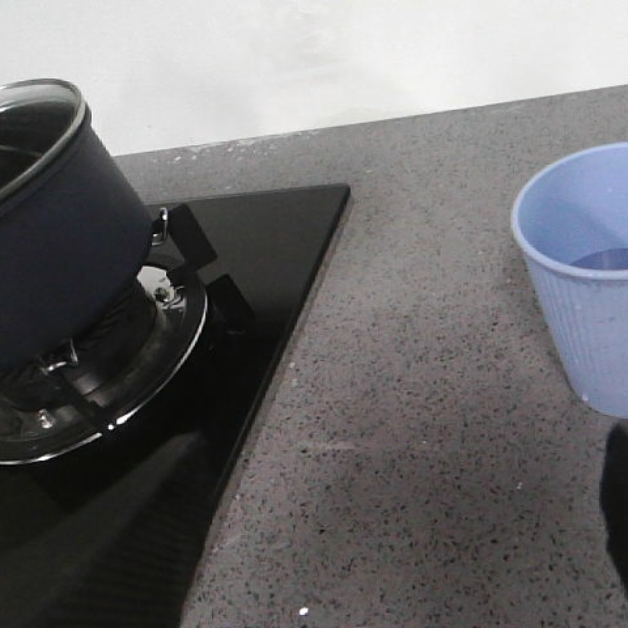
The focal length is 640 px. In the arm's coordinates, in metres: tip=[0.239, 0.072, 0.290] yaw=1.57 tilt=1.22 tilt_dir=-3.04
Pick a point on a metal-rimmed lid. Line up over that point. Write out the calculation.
Metal-rimmed lid: pixel (33, 117)
Going straight down, the gripper lands: below the picture
Offset right in the picture: about -0.215 m
Offset up in the picture: about 0.281 m
Picture right, in the arm's axes = (cos(yaw), sin(yaw)) = (cos(1.57), sin(1.57)) = (0.001, 1.000)
Picture up, in the arm's axes = (-sin(yaw), cos(yaw)) = (-1.000, 0.001)
Move = offset right * picture right + offset up * picture up = -0.215 * (0.001, 1.000) + 0.281 * (-1.000, 0.001) = (-0.281, -0.215) m
Target = tip + move = (0.239, 0.072) + (-0.281, -0.215) = (-0.042, -0.143) m
Distance to move = sqrt((-0.281)^2 + (-0.215)^2) = 0.354 m
Lined up already (within 0.02 m)? 0.354 >= 0.02, so no
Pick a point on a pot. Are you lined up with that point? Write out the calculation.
Pot: pixel (68, 225)
Going straight down, the gripper lands: below the picture
Offset right in the picture: about -0.182 m
Offset up in the picture: about 0.203 m
Picture right, in the arm's axes = (cos(yaw), sin(yaw)) = (cos(1.57), sin(1.57)) = (0.001, 1.000)
Picture up, in the arm's axes = (-sin(yaw), cos(yaw)) = (-1.000, 0.001)
Move = offset right * picture right + offset up * picture up = -0.182 * (0.001, 1.000) + 0.203 * (-1.000, 0.001) = (-0.203, -0.182) m
Target = tip + move = (0.239, 0.072) + (-0.203, -0.182) = (0.036, -0.110) m
Distance to move = sqrt((-0.203)^2 + (-0.182)^2) = 0.273 m
Lined up (within 0.02 m)? 0.273 >= 0.02, so no
